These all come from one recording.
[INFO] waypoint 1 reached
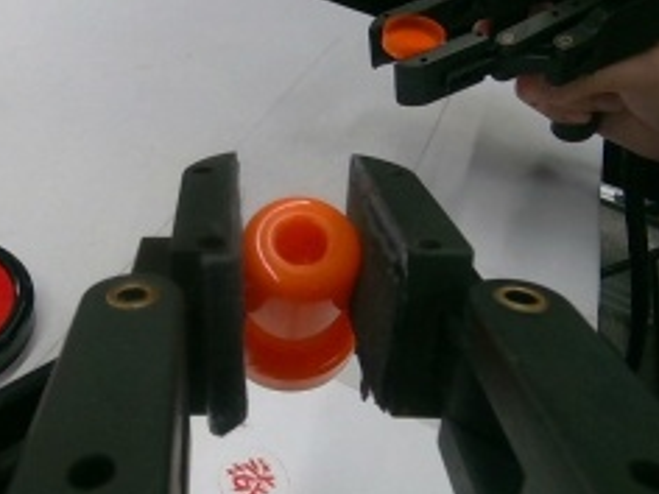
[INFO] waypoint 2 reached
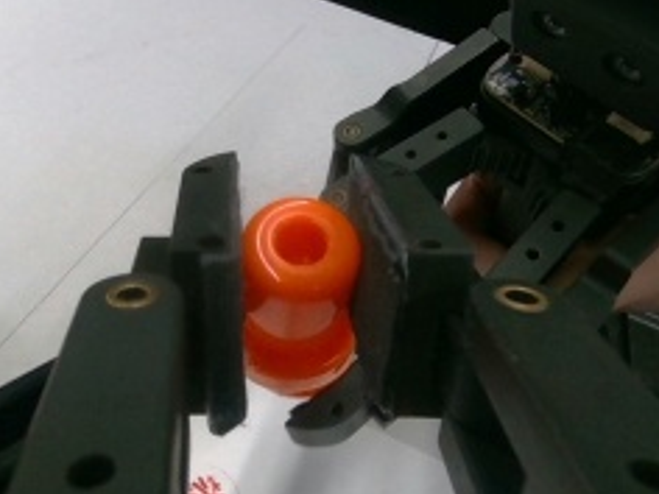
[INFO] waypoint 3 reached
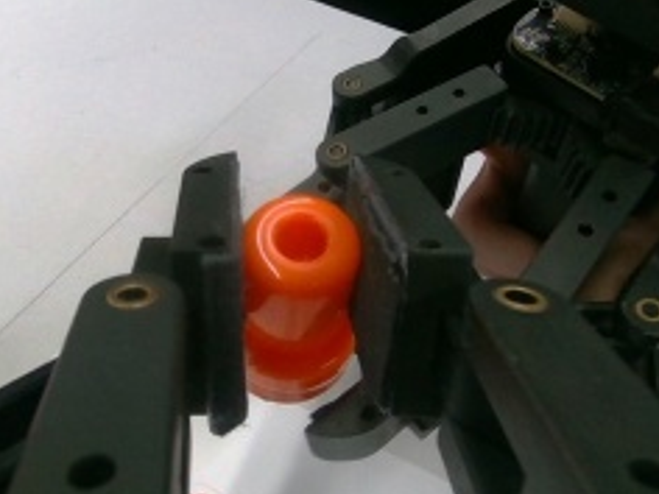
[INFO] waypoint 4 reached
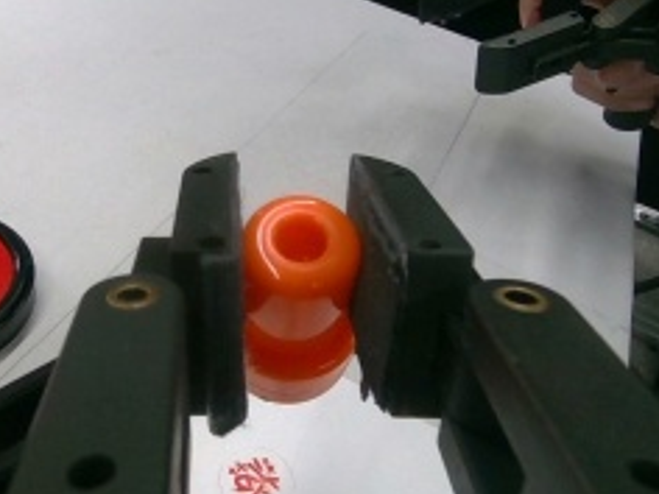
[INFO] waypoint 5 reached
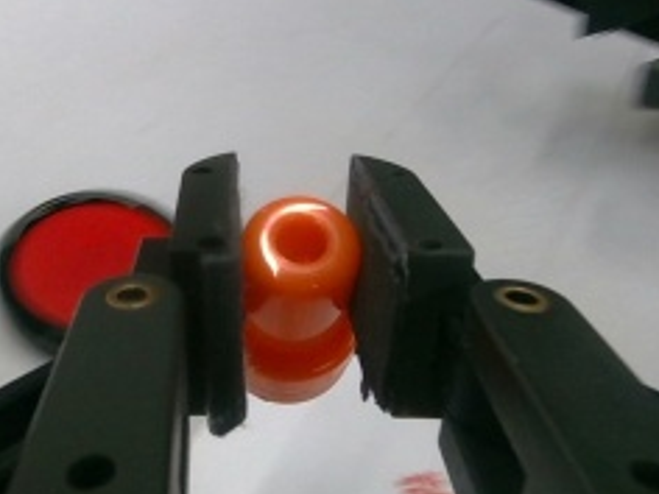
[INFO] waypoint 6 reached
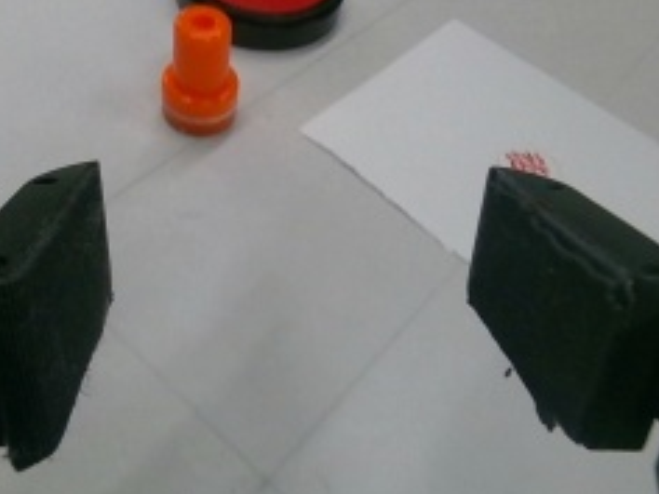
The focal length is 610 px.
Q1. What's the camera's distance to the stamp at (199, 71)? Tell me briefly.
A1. Roughly 18.7 cm from the viewpoint.

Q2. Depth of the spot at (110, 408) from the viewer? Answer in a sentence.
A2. Its depth is about 14.4 cm.

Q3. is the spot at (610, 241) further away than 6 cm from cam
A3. Yep

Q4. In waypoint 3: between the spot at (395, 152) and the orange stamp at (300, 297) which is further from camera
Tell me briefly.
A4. Probably the spot at (395, 152).

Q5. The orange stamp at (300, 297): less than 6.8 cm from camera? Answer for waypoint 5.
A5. Nope

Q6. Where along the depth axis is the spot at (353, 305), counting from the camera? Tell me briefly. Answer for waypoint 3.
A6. 10.3 cm from the camera.

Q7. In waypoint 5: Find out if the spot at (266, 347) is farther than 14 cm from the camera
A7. Nope

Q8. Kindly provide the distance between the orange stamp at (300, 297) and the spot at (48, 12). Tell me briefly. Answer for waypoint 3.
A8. About 34.8 cm, straight-line.

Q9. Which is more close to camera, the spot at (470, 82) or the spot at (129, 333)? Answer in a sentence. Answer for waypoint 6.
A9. The spot at (129, 333) sits closer.

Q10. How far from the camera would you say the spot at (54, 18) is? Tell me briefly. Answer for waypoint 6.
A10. About 22.2 cm.

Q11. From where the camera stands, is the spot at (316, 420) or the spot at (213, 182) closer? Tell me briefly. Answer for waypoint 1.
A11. The spot at (213, 182), it seems.

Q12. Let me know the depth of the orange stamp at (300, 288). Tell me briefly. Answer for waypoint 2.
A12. 10.1 cm from the camera.

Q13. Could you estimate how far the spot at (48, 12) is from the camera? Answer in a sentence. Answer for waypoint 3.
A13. That's 35.9 cm.

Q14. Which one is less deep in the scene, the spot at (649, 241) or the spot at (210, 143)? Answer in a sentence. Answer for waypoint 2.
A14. The closer one is the spot at (649, 241).

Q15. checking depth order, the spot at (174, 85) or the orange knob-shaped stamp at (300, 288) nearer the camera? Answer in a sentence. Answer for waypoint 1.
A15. The orange knob-shaped stamp at (300, 288) is closer.

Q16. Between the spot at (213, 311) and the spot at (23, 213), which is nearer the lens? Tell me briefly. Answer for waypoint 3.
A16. Looks like the spot at (213, 311).

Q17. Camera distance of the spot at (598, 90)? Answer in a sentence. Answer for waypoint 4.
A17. It's about 33.1 cm away.

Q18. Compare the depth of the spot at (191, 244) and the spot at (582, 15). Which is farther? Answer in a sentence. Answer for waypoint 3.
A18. The spot at (582, 15) sits farther back.

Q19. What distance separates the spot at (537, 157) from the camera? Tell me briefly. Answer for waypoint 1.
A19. Roughly 40.5 cm from the viewpoint.

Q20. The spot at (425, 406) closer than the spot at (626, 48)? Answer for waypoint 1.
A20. Yep

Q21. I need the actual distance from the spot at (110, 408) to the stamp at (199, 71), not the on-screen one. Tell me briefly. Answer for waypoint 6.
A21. Approximately 10.6 cm.

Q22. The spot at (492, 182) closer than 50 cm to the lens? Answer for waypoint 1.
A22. Yep

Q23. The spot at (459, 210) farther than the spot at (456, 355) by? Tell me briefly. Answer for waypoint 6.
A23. Just about 3.2 cm.

